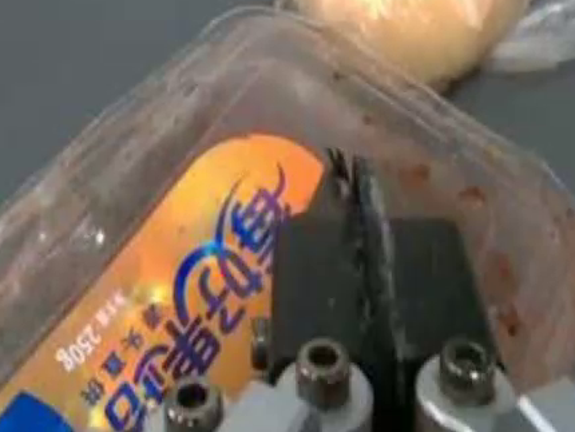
what depth is the tray located at (95, 348) at
[millimeters] Just the number.
Answer:
121
Work out whether the point at (542, 137) or the point at (292, 173) is the more distant one.
Answer:
point at (542, 137)
Which of these two is further from the camera: the point at (411, 26), the point at (166, 284)?
Answer:
point at (411, 26)
Based on this photo, what's the distance between the tray located at (95, 348) and the point at (292, 173) (millimeters)? Just the number.
Answer:
48
Find the difference in distance from the camera, the point at (403, 10) versus the point at (233, 317). [millimeters] Just the number.
Answer:
70
Estimate the true distance between the point at (403, 10) and the point at (233, 317). [millimeters] Just the number.
Answer:
104
